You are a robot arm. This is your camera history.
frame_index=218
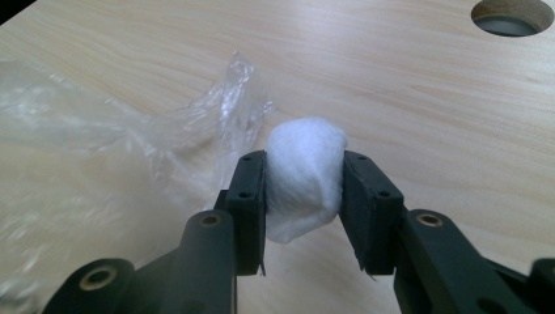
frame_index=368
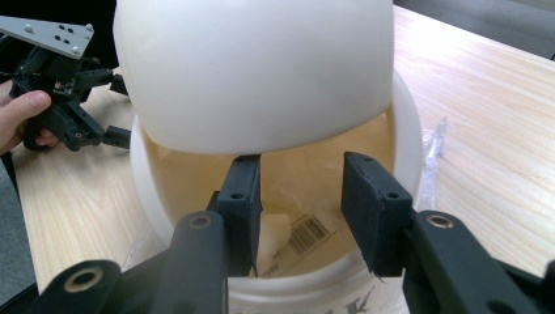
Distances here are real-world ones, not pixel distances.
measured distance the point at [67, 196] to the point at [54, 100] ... 10.4 centimeters
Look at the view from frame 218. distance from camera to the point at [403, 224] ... 7.2 centimeters
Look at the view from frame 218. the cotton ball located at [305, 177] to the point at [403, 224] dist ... 3.3 centimeters
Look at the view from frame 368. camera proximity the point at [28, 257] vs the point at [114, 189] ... The point at [114, 189]
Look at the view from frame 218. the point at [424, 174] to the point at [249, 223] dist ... 12.5 centimeters
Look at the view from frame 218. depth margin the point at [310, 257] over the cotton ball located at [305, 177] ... 5.6 centimeters
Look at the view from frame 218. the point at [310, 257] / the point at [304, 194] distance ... 6.9 centimeters
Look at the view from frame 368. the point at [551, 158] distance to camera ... 27.9 centimeters
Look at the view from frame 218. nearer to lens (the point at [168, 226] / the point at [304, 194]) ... The point at [304, 194]
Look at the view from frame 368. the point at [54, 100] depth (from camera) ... 28.4 centimeters
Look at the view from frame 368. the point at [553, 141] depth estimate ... 29.1 centimeters
